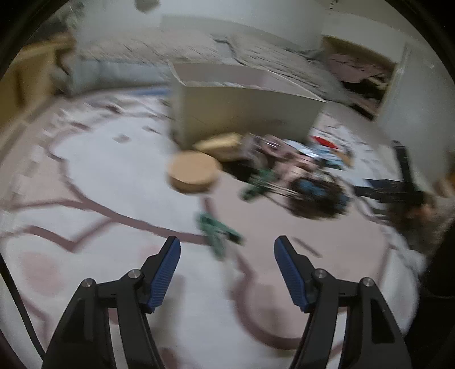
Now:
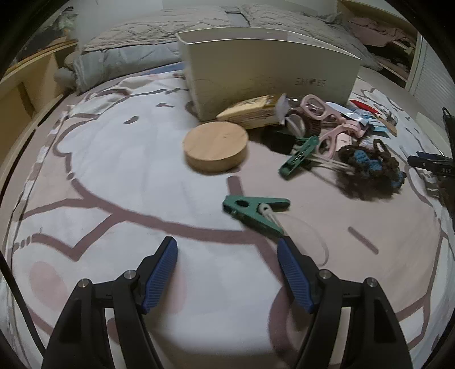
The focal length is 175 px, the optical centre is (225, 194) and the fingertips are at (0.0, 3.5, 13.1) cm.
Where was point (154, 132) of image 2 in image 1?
[142, 152]
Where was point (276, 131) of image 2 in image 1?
[240, 164]
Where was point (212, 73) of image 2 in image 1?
[197, 112]
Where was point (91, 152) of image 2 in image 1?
[85, 161]
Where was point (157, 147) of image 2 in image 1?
[145, 167]
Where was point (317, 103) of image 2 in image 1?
[277, 142]
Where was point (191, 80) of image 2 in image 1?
[178, 112]
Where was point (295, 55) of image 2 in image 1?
[265, 100]
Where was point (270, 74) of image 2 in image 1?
[242, 115]
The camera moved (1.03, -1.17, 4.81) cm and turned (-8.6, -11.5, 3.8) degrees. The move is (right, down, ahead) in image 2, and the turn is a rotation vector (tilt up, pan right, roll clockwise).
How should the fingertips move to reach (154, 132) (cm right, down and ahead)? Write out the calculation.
Same point in image 1: (142, 152)
Lens distortion: too large to triangulate
Estimated depth ≈ 20.9 cm
Right of the camera ≈ -9.5 cm
Down from the camera ≈ -8.3 cm
From the fingertips = (right, down, depth) - fingertips = (-9.5, -8.3, 20.9) - (0.0, 3.5, 13.1) = (-9.5, -11.8, 7.8) cm
Would the fingertips close on that exact spot? no
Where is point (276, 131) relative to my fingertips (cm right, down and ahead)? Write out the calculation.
Same point in image 1: (240, 164)
Lens distortion: small
Corrected for the turn = (240, 164) rotated by (8.6, 11.5, -3.8) degrees = (275, 132)
Parallax in x = 275 - 276 = -1 px, too small to triangulate
Estimated depth ≈ 16.4 cm
Right of the camera ≈ 5.2 cm
Down from the camera ≈ -6.4 cm
From the fingertips = (right, down, depth) - fingertips = (5.2, -6.4, 16.4) - (0.0, 3.5, 13.1) = (5.2, -9.9, 3.3) cm
Would the fingertips close on that exact spot? no
